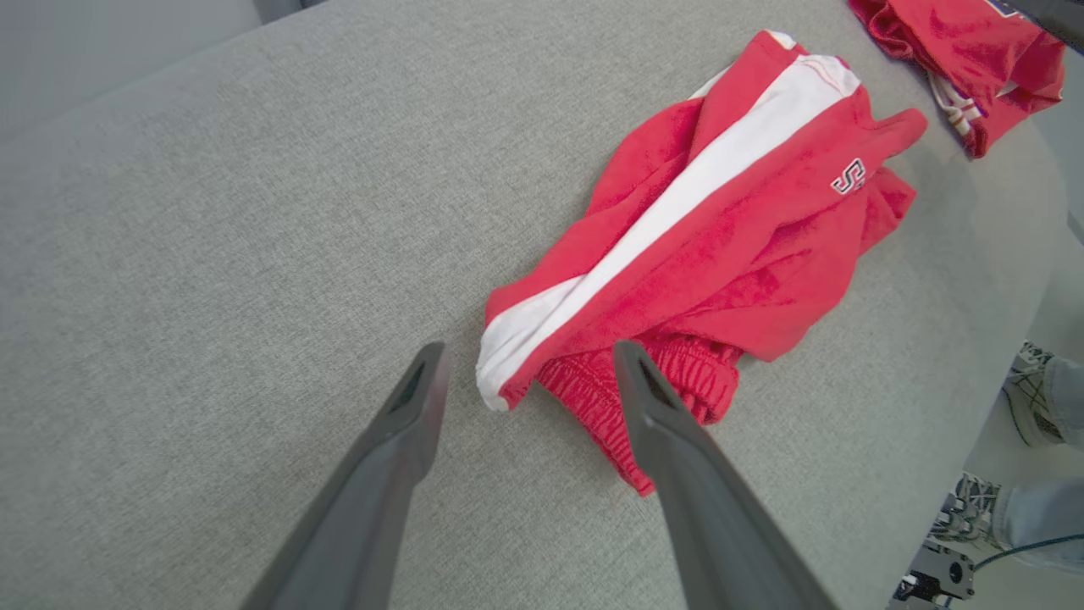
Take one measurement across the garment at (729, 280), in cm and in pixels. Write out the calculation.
Physical size ~ 12.2 cm
Edge pixels: (603, 172), (799, 341)
Apparent size = sqrt((799 - 603)**2 + (341 - 172)**2) = 259 px
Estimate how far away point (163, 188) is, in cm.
18.4
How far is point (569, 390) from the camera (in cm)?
16.4
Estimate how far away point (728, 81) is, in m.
0.230
